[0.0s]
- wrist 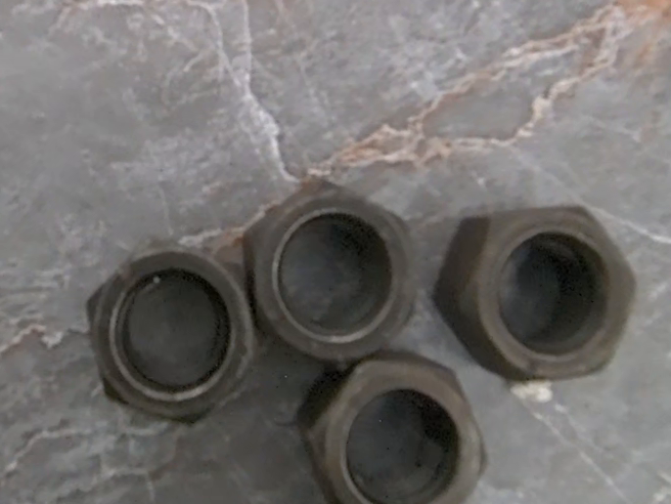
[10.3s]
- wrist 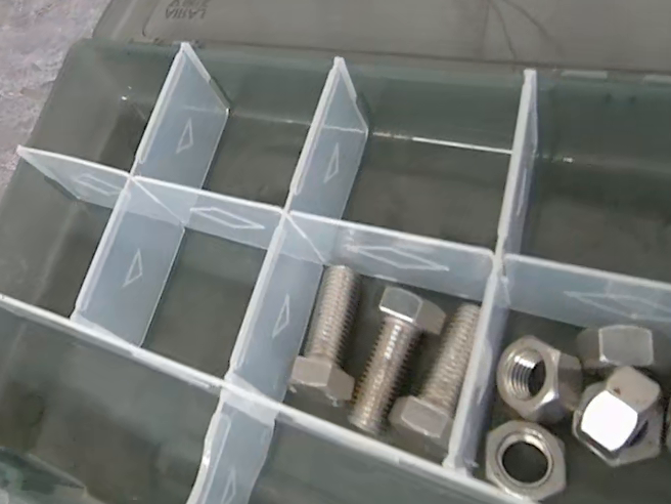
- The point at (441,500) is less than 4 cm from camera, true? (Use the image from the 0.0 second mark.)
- No.
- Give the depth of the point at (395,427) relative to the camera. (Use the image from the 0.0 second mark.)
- Relative to the camera, the point at (395,427) sits at a depth of 10.3 cm.
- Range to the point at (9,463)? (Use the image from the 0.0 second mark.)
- The range from the camera to the point at (9,463) is 9.2 cm.
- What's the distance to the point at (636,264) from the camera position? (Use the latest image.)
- The point at (636,264) is at a depth of 27.7 cm.
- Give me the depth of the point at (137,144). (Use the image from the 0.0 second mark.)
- The depth at the point at (137,144) is 9.6 cm.
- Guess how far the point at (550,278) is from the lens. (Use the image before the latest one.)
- The distance between the lens and the point at (550,278) is 10.6 cm.
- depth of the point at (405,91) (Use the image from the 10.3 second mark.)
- The picture puts the point at (405,91) at a depth of 28.4 cm.
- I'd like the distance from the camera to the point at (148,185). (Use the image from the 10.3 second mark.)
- The z-distance from the camera to the point at (148,185) is 28.0 cm.
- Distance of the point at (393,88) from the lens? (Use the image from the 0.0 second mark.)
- Measured from the camera, the point at (393,88) is 10.5 cm away.
